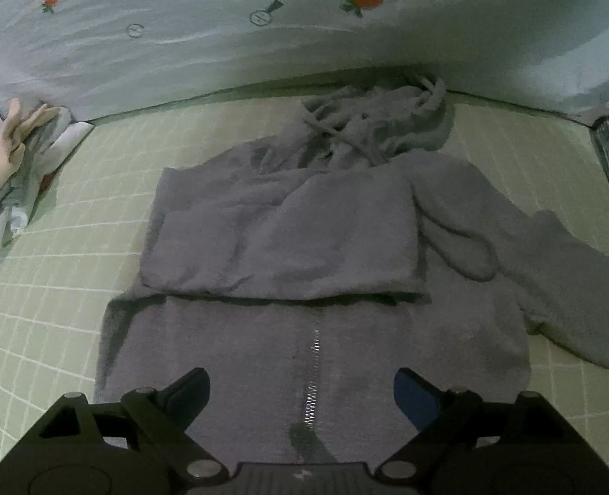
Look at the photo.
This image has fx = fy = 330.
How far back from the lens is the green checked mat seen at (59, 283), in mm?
I'd estimate 306 millimeters.
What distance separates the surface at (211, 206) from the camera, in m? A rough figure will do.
It's 0.32 meters away.
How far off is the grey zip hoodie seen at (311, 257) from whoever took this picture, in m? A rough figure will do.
That's 0.27 meters.
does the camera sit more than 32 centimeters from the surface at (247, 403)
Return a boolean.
False
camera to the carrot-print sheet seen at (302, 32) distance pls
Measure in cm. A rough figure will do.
Maybe 37 centimeters.
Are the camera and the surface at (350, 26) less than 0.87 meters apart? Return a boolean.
True
